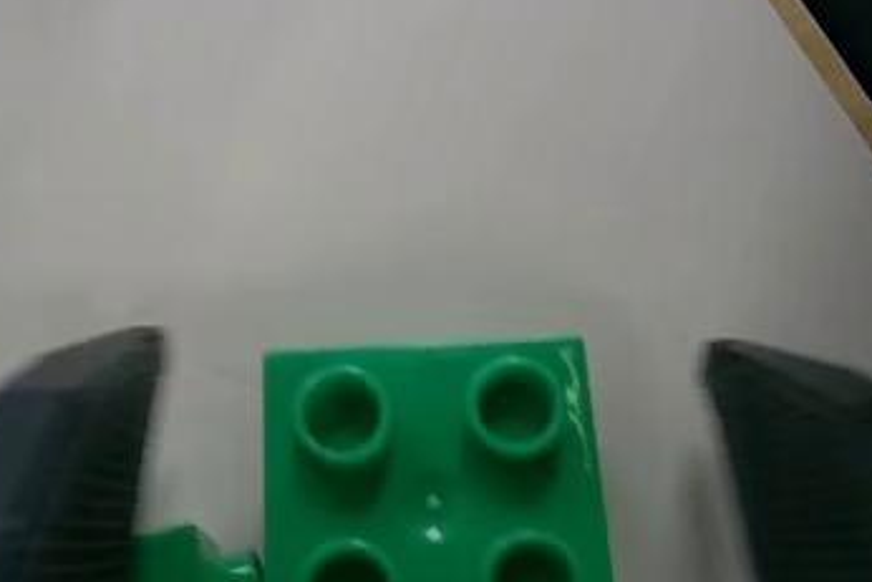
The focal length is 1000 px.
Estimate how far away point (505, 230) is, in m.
0.12
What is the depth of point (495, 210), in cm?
11.8
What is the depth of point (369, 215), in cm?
11.8
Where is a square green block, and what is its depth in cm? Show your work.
Pixel: (434, 510)
Edges: (266, 523), (603, 507)
Apparent span = sqrt((603 - 266)^2 + (523 - 507)^2) = 337 px
Physical span: about 3.0 cm
Distance = focal length * physical span / apparent span = 1000 * 3.0 / 337 = 8.9 cm
